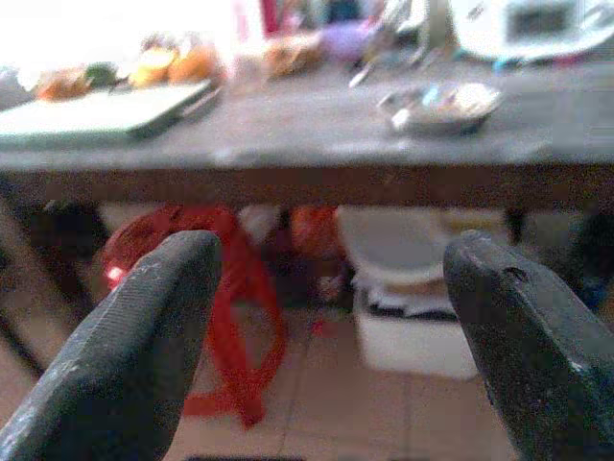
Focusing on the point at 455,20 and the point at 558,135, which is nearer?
the point at 558,135

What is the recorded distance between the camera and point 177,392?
0.235 ft

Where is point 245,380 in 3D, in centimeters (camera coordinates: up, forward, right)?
(-31.9, 81.4, -13.3)

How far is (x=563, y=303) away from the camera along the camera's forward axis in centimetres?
6.7

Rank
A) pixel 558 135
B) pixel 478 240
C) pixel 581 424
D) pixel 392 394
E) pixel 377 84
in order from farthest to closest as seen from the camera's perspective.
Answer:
pixel 392 394, pixel 377 84, pixel 558 135, pixel 478 240, pixel 581 424

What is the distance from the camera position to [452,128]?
1.410ft

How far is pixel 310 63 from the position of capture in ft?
2.522

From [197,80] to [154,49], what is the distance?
0.248m

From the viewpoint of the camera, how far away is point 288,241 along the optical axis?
3.456ft

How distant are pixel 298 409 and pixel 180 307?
0.933 m

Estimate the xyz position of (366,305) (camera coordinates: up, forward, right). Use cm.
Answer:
(-17.4, 87.0, 12.9)

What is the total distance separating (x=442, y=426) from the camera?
845 millimetres

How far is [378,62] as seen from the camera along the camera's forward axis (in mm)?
774

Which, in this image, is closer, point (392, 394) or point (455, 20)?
point (455, 20)

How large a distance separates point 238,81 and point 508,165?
1.605 ft

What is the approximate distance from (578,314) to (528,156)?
37.0 cm

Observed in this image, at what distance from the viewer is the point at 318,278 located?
1.079 m

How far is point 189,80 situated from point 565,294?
31.69 inches

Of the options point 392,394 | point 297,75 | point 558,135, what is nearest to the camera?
point 558,135

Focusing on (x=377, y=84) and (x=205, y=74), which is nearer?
(x=377, y=84)

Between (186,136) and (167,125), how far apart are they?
58 mm

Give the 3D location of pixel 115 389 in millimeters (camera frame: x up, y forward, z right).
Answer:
(-23, 56, -28)

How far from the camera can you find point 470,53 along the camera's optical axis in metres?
0.764
